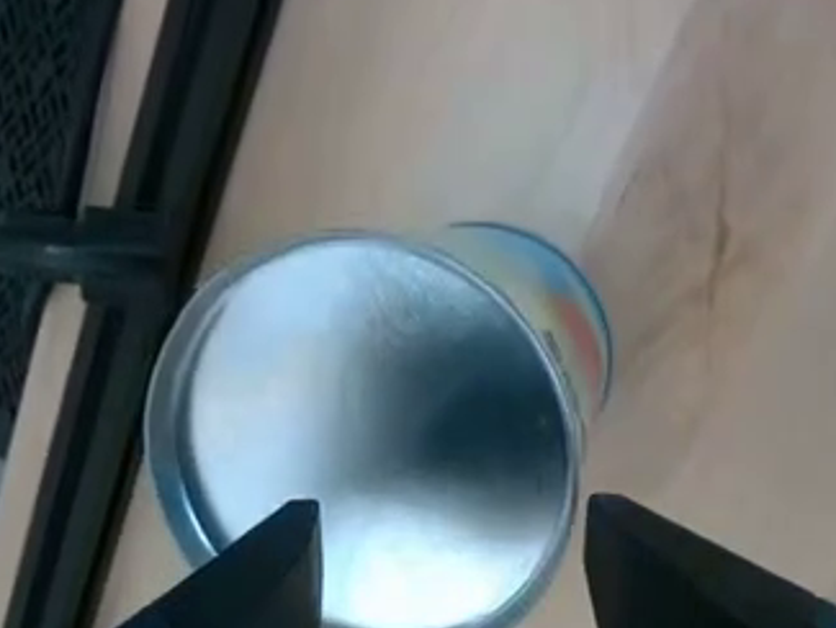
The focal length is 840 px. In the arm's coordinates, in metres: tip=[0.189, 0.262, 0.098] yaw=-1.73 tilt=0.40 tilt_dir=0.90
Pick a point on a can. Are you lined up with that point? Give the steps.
Can: at (379, 382)
Going straight down, the gripper lands at: (479, 501)
Error right in the picture ≈ -0.015 m
Error up in the picture ≈ 0.017 m
Picture right, in the arm's axes = (cos(yaw), sin(yaw)) = (cos(-1.73), sin(-1.73)) = (-0.159, -0.987)
Picture up, in the arm's axes = (-sin(yaw), cos(yaw)) = (0.987, -0.159)
Move = error right × picture right + error up × picture up = -0.015 × (-0.159, -0.987) + 0.017 × (0.987, -0.159) = (0.019, 0.012) m
New position = tip + move = (0.189, 0.262) + (0.019, 0.012) = (0.208, 0.274) m
Length of the move = √(0.019² + 0.012²) = 0.022 m
Lined up (within 0.02 m)? 0.022 ≥ 0.02, so no
